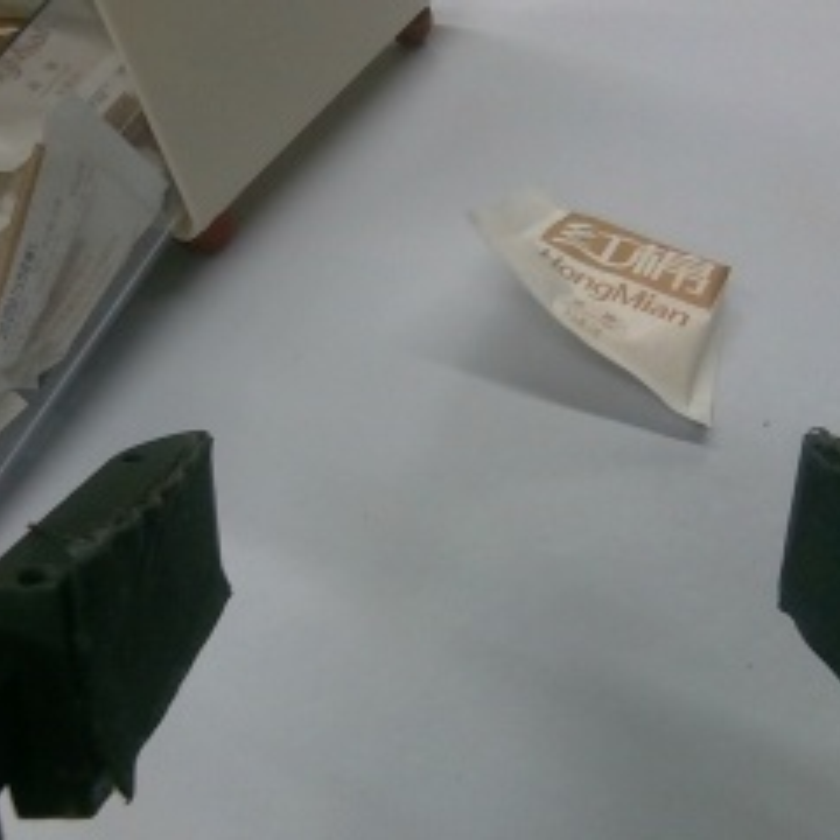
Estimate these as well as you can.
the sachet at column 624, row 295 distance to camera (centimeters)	17.3
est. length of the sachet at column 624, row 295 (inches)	2.4
